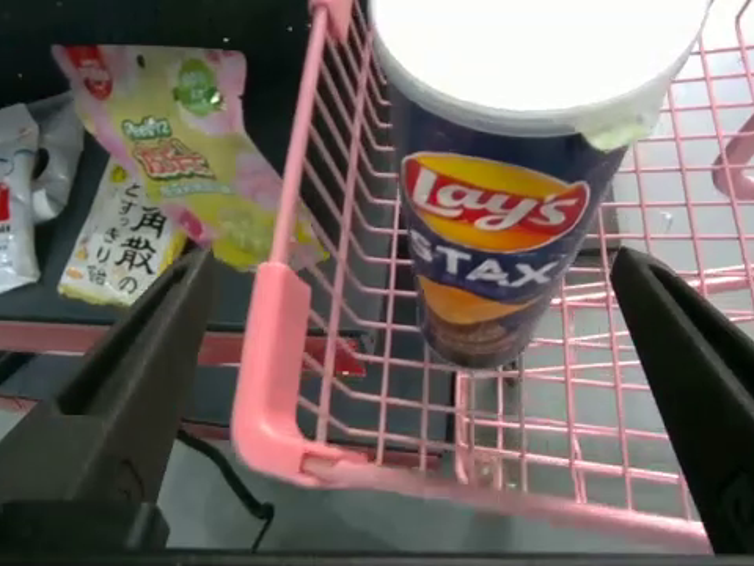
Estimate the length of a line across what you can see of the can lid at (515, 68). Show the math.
Real size ≈ 5.8 cm
Edges: (384, 68), (679, 68)
Size in the image = 679 - 384 = 295 px
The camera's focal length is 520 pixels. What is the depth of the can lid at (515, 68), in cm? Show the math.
Depth = focal length * real size / size in the image = 520 * 5.8 / 295 = 10.2 cm
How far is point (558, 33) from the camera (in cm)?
10.3
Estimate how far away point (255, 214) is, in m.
0.390
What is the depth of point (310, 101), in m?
0.241
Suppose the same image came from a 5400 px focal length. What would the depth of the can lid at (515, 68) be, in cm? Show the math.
Depth = focal length * real size / size in the image = 5400 * 5.8 / 295 = 106.2 cm
